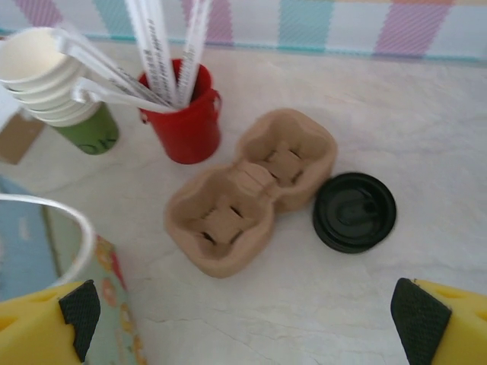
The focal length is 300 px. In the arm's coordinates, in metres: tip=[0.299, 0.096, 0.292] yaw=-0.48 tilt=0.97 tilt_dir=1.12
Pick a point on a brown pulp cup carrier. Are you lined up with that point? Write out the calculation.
Brown pulp cup carrier: at (251, 197)
Where the gripper would land, going straight down: (254, 334)
Offset right in the picture ≈ 0.001 m
Offset up in the picture ≈ 0.130 m
Picture right, in the arm's axes = (cos(yaw), sin(yaw)) = (cos(-0.48), sin(-0.48)) = (0.887, -0.462)
Picture up, in the arm's axes = (-sin(yaw), cos(yaw)) = (0.462, 0.887)
Move = offset right × picture right + offset up × picture up = 0.001 × (0.887, -0.462) + 0.130 × (0.462, 0.887) = (0.061, 0.115) m
Goal = tip + move = (0.299, 0.096) + (0.061, 0.115) = (0.360, 0.211) m
Distance to move = √(0.061² + 0.115²) = 0.130 m
Lined up (within 0.02 m)? 0.130 ≥ 0.02, so no
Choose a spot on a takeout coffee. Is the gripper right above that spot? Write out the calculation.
Takeout coffee: at (353, 211)
Where the gripper would land, going straight down: (254, 334)
Offset right in the picture ≈ 0.121 m
Offset up in the picture ≈ 0.129 m
Picture right, in the arm's axes = (cos(yaw), sin(yaw)) = (cos(-0.48), sin(-0.48)) = (0.887, -0.462)
Picture up, in the arm's axes = (-sin(yaw), cos(yaw)) = (0.462, 0.887)
Move = offset right × picture right + offset up × picture up = 0.121 × (0.887, -0.462) + 0.129 × (0.462, 0.887) = (0.167, 0.059) m
Goal = tip + move = (0.299, 0.096) + (0.167, 0.059) = (0.466, 0.155) m
Distance to move = √(0.167² + 0.059²) = 0.177 m
Lined up (within 0.02 m)? 0.177 ≥ 0.02, so no
